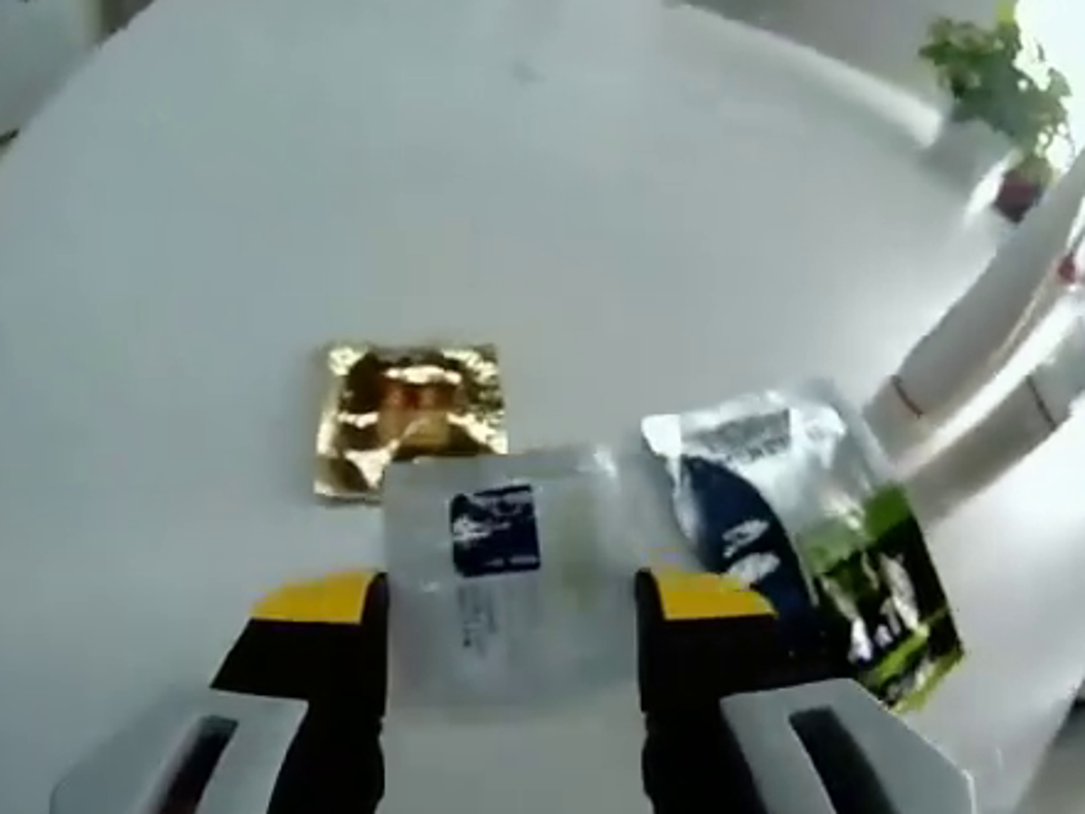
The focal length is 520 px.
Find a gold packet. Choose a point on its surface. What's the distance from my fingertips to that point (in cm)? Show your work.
Where the fingertips would meet: pixel (483, 553), depth ≈ 12.4 cm
Gold packet: pixel (398, 403), depth ≈ 17.9 cm
Forward = object depth − fingertip depth = 17.9 − 12.4 = 5.5 cm
Right of the fingertips ≈ -3.1 cm
Down from the fingertips ≈ -3.2 cm
Straight-line distance = √(forward² + right² + down²) = √(5.5² + (-3.1)² + (-3.2)²) = 7.1 cm
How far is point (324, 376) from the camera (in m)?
0.182
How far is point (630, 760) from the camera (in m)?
0.113
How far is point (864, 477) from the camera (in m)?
0.186
